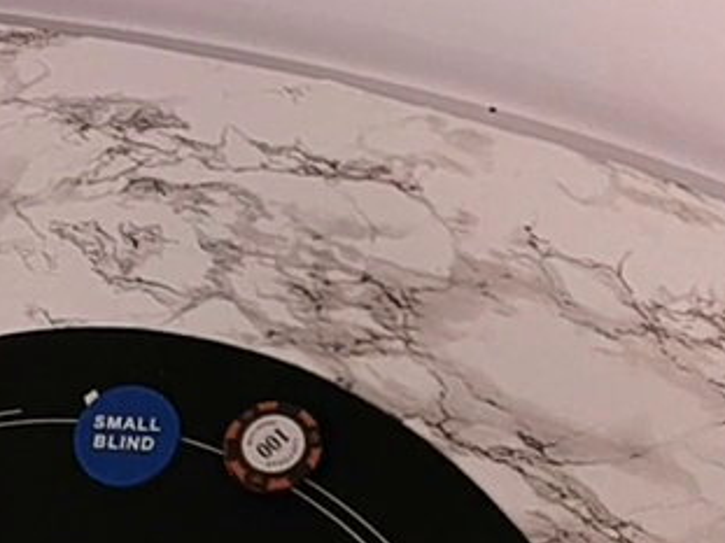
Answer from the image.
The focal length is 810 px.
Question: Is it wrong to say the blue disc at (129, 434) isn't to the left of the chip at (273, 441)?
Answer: yes

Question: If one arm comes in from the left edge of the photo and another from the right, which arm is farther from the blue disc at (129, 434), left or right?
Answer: right

